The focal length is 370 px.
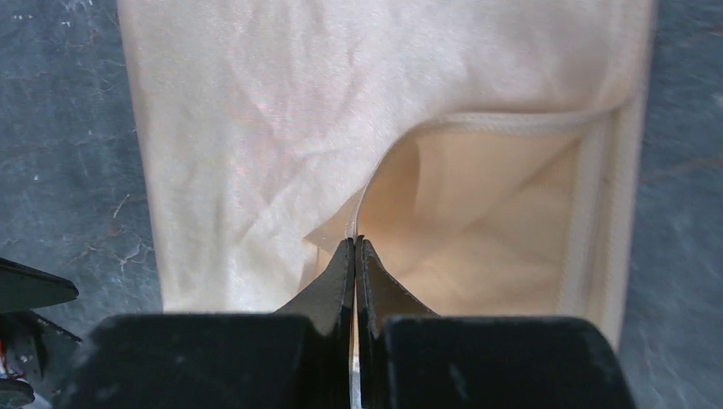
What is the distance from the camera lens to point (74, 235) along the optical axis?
12.73 inches

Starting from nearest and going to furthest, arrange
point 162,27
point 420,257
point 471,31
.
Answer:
point 471,31 → point 420,257 → point 162,27

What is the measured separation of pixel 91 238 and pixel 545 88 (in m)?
0.354

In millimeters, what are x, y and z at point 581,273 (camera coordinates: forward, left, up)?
(152, -91, -29)

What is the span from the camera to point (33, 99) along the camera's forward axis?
0.981ft

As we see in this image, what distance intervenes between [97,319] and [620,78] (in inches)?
16.83

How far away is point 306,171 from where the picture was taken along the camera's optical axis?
0.198 m

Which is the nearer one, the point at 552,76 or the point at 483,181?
the point at 552,76

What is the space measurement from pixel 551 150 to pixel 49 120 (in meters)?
0.364

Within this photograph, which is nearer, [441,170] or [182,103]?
[441,170]

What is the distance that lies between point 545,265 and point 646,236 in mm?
37

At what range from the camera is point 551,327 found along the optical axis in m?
0.033

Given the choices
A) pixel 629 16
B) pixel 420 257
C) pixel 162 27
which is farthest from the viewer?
pixel 162 27

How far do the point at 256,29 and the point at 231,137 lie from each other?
6.0 centimetres

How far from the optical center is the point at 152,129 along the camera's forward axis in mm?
238

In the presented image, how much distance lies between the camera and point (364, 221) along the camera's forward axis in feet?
0.608

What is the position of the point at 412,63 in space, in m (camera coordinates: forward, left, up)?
(0.161, -0.022, 0.062)

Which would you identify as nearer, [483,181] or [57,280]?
[483,181]

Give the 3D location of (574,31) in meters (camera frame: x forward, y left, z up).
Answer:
(0.134, -0.077, 0.063)

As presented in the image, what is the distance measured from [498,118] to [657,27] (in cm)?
5.7

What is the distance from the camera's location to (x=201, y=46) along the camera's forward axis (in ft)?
0.681

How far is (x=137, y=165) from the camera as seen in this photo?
0.858 ft

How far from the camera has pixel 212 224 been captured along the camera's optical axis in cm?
23.4
